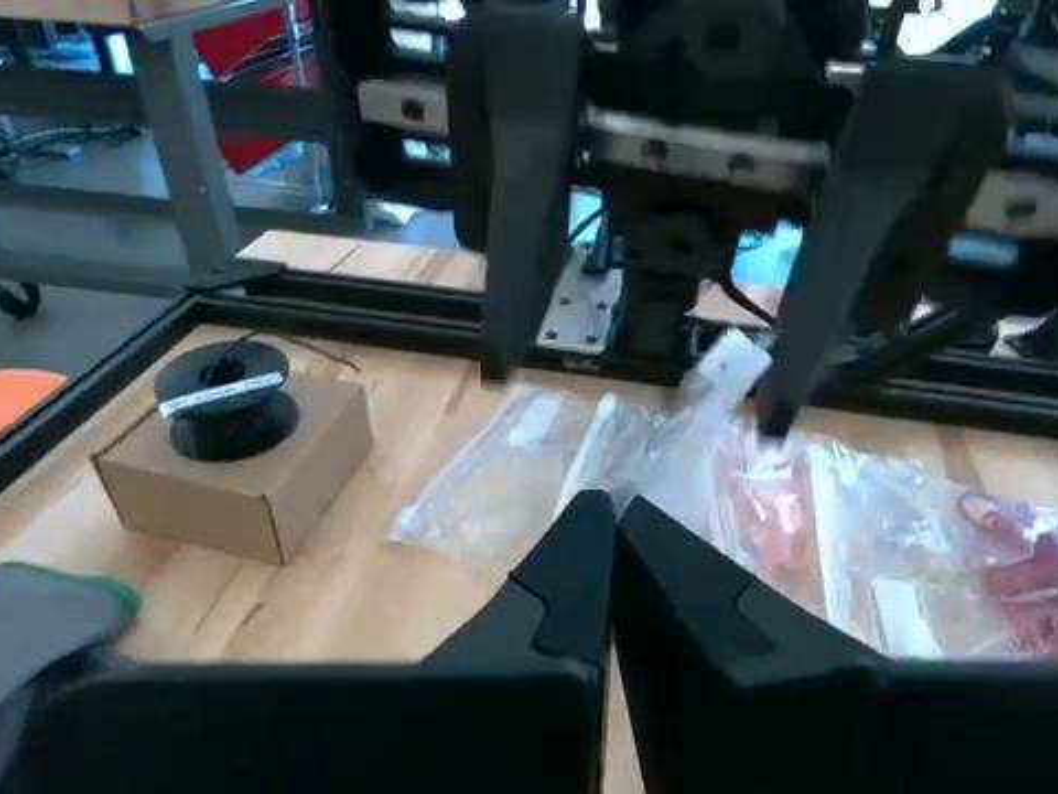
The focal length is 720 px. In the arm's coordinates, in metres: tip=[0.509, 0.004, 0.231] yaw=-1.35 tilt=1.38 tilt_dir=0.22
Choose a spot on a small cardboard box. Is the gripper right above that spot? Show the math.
Small cardboard box: at (245, 506)
Spot straight below the gripper: below the picture
Error right in the picture ≈ -0.161 m
Error up in the picture ≈ 0.196 m
Picture right, in the arm's axes = (cos(yaw), sin(yaw)) = (cos(-1.35), sin(-1.35)) = (0.219, -0.976)
Picture up, in the arm's axes = (-sin(yaw), cos(yaw)) = (0.976, 0.219)
Move = error right × picture right + error up × picture up = -0.161 × (0.219, -0.976) + 0.196 × (0.976, 0.219) = (0.156, 0.200) m
Goal = tip + move = (0.509, 0.004) + (0.156, 0.200) = (0.665, 0.204) m
Length of the move = √(0.156² + 0.200²) = 0.254 m
Lined up (within 0.02 m)? 0.254 ≥ 0.02, so no
